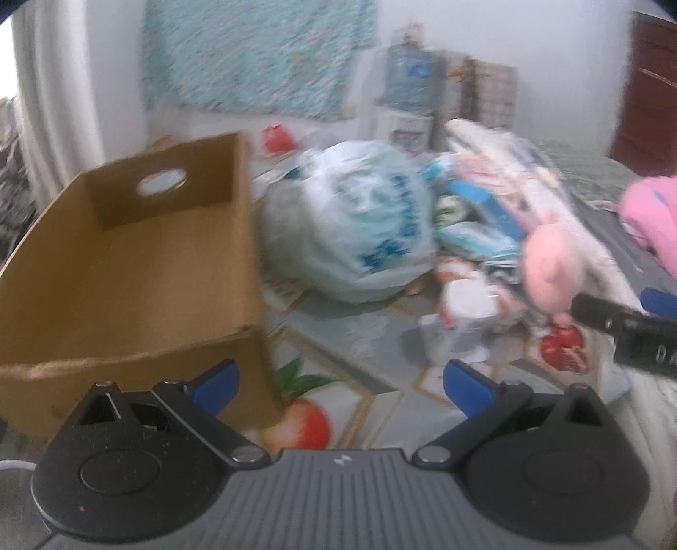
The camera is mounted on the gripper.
Q: whats closer to the camera the stuffed plastic bag at pixel x=351, y=224 or the fruit-printed cloth at pixel x=372, y=406
A: fruit-printed cloth
Q: whats closer to the camera the cardboard box at pixel x=127, y=271 or point x=453, y=86
A: cardboard box at pixel x=127, y=271
Q: whats closer to the camera point x=304, y=139 or point x=584, y=193
A: point x=584, y=193
